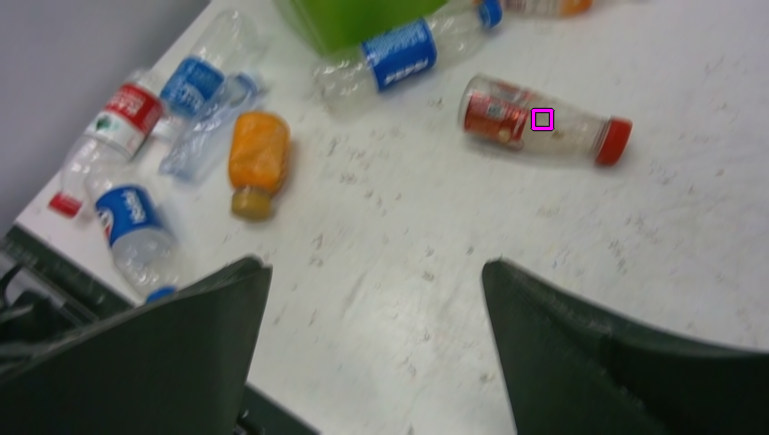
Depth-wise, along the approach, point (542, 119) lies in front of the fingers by 20.8 cm.
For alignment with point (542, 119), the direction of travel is right.
